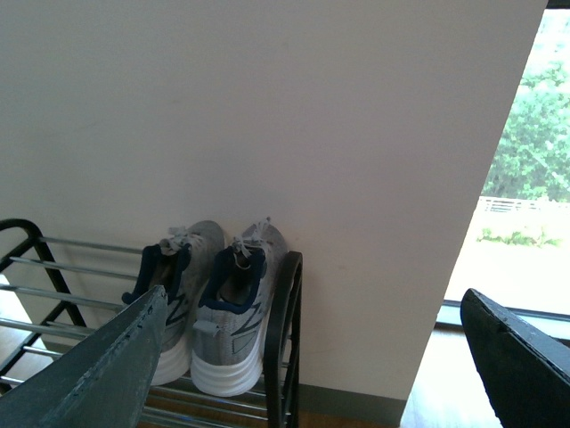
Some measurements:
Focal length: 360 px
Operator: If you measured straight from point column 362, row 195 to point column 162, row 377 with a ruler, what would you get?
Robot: About 36.1 cm.
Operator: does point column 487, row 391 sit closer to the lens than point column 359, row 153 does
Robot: Yep.
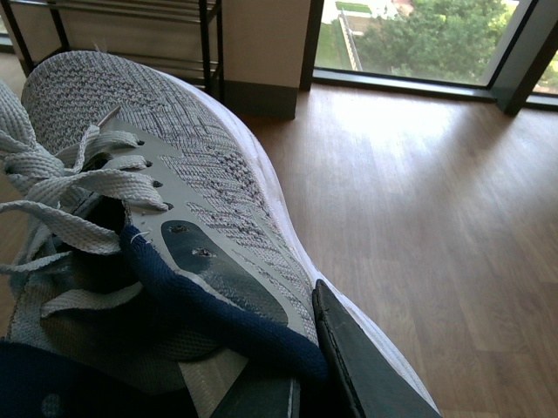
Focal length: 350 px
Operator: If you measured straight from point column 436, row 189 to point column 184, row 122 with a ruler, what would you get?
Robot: About 99.0 cm.
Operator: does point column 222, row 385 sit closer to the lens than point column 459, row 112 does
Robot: Yep.
